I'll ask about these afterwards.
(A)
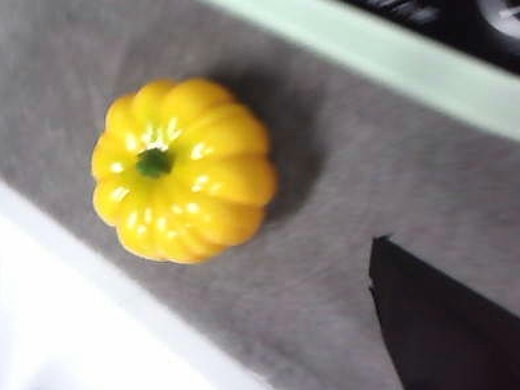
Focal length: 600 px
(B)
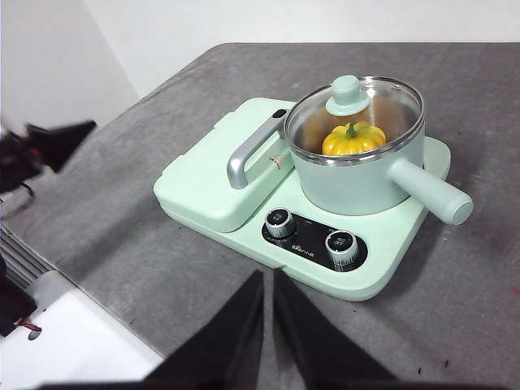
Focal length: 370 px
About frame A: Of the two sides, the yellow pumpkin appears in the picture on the left.
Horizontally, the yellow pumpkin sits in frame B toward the right.
